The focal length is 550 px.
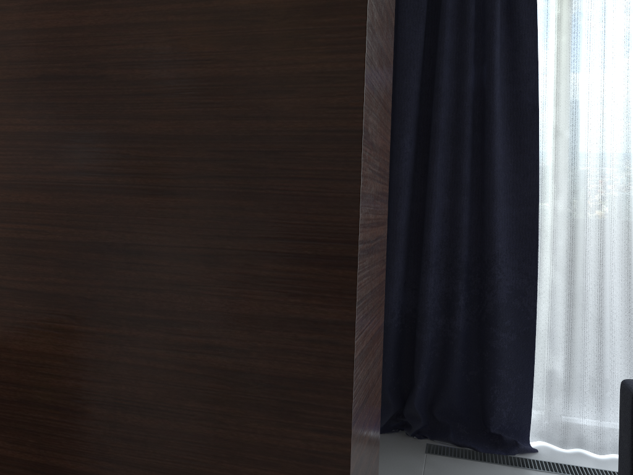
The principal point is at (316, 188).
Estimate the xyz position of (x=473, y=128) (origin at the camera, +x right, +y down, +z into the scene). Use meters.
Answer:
(0.79, -0.30, 2.76)

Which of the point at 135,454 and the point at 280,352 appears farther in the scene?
the point at 135,454

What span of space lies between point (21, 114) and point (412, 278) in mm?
1984

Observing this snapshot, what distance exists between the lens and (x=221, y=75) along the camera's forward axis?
1.29 meters

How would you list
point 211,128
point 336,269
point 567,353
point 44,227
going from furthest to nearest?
point 567,353 > point 44,227 > point 211,128 > point 336,269

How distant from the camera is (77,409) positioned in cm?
135

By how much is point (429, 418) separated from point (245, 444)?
1.77m

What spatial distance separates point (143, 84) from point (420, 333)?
75.0 inches

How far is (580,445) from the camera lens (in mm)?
2615

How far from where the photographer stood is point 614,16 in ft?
8.73

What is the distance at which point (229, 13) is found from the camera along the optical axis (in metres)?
1.30

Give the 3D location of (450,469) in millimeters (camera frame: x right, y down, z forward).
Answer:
(584, 1221, 2373)

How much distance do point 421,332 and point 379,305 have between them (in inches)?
49.9

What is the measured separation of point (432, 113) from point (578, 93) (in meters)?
0.69

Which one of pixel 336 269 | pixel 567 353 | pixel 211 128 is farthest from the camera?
pixel 567 353

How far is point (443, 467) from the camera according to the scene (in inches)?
94.2

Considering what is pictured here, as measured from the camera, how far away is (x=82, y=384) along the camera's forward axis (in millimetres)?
1354

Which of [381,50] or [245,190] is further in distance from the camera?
[381,50]

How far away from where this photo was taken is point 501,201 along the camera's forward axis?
8.72 ft

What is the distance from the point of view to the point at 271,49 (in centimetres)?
126

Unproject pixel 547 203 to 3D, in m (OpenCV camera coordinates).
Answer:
(1.14, 0.07, 2.69)

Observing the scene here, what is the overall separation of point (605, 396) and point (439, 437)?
80 centimetres

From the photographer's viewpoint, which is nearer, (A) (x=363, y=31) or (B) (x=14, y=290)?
(A) (x=363, y=31)
